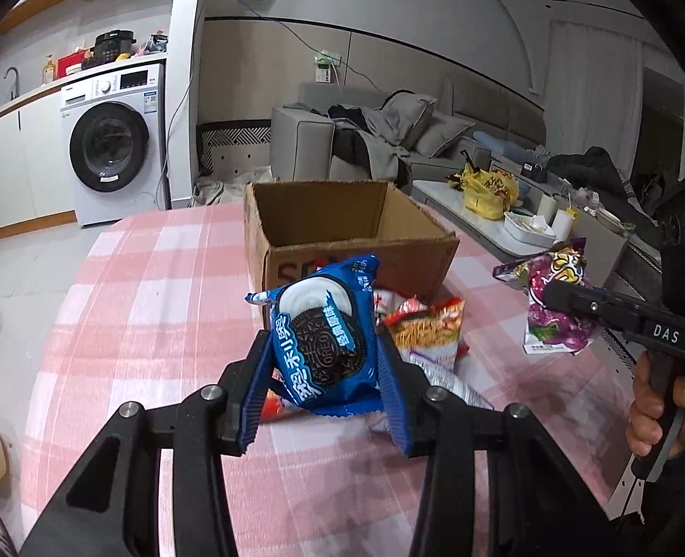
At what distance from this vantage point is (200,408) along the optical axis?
2.73 inches

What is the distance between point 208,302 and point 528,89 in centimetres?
446.0

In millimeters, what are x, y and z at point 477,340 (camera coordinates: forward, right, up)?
(366, 192, -89)

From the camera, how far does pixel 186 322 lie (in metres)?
0.321

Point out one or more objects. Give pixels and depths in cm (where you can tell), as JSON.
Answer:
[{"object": "washing machine", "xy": [113, 146], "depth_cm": 120.0}, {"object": "purple bag", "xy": [554, 323], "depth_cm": 17.6}, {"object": "open cardboard box", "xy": [360, 252]}, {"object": "grey sofa", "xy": [292, 146], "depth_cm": 151.8}, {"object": "yellow bag", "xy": [489, 191], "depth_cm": 103.7}, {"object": "pink checked tablecloth", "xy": [147, 299], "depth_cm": 33.6}]

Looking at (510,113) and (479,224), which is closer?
(479,224)

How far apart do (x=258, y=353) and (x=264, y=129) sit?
2435 millimetres

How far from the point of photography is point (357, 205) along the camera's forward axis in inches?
18.20

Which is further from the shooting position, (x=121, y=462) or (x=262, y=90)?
(x=262, y=90)

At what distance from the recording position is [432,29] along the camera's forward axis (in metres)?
1.911

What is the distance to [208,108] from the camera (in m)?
1.799

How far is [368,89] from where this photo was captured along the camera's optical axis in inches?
80.61

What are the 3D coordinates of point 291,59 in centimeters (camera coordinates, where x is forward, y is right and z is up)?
(176.8, -38.3, 176.1)

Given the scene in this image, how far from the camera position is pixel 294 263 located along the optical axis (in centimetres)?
27.3

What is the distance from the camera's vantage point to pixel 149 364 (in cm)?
26.0

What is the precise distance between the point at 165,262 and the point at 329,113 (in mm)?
1801

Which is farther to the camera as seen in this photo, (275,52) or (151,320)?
(275,52)

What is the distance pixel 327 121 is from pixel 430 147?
96.1 centimetres
